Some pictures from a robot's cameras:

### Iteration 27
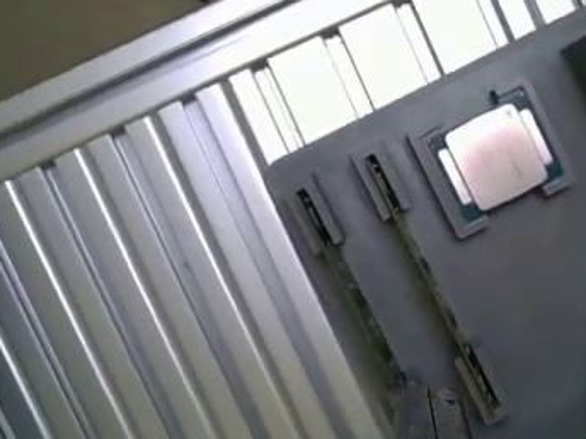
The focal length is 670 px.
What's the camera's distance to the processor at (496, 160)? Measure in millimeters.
311


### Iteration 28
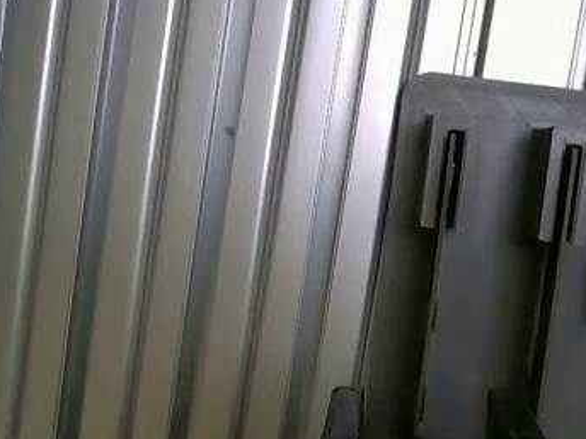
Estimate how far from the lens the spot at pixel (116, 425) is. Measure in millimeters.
247

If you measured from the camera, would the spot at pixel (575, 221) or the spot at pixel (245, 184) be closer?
spot at pixel (575, 221)

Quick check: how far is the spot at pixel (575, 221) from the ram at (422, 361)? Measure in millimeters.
66


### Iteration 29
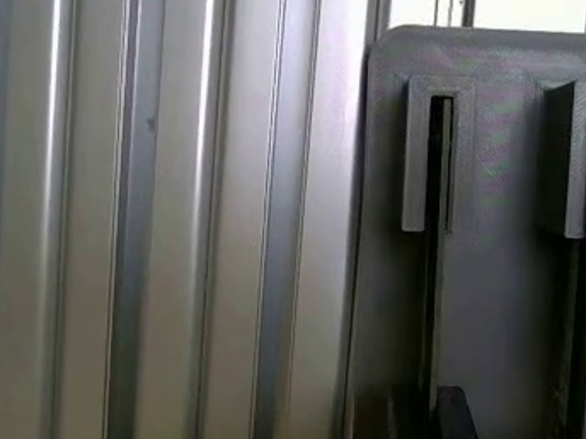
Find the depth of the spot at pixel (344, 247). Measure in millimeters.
178

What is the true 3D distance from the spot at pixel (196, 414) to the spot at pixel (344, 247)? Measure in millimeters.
62

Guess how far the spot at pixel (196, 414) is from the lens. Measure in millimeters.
188

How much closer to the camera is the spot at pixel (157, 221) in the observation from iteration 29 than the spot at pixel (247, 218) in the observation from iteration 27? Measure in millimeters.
167

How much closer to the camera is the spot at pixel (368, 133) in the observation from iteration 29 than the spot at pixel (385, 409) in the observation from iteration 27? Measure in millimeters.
171

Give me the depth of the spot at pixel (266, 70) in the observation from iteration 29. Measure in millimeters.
179

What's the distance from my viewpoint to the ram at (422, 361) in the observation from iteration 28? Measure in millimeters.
217

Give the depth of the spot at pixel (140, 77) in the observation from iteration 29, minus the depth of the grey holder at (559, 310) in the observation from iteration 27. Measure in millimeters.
-140

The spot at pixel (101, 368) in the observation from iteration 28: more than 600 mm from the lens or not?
No.

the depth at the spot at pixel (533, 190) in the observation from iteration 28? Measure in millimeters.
208

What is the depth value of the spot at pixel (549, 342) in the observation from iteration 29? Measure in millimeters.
166

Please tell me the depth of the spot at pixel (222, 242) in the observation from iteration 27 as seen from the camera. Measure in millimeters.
353

